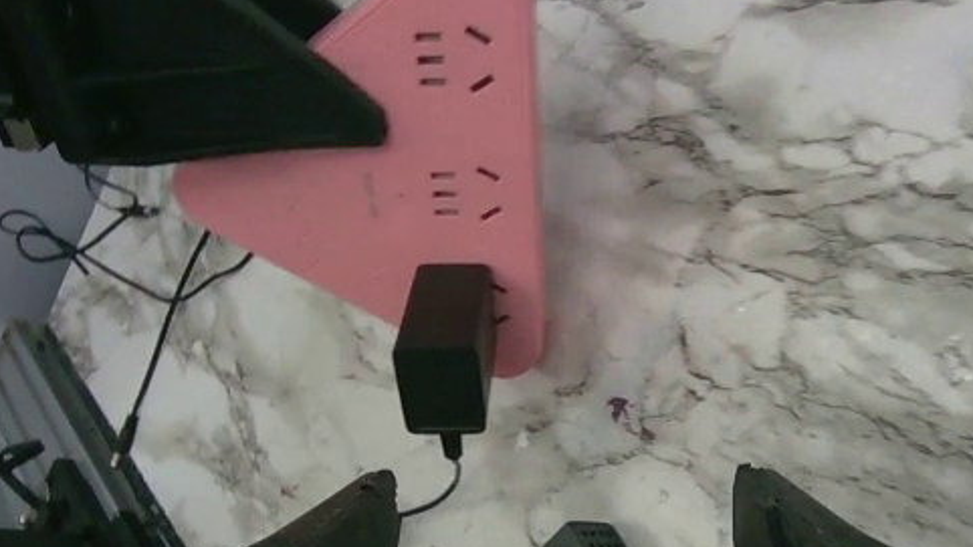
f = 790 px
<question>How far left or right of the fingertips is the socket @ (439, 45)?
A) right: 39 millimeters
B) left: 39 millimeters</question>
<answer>B</answer>
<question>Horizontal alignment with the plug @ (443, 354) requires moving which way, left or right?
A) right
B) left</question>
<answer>B</answer>
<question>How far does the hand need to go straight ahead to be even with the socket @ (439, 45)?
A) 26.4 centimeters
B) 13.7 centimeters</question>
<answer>B</answer>
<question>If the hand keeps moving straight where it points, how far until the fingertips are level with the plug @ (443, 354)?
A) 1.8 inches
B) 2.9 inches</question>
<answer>B</answer>
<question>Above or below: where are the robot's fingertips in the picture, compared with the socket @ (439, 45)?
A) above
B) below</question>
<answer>B</answer>
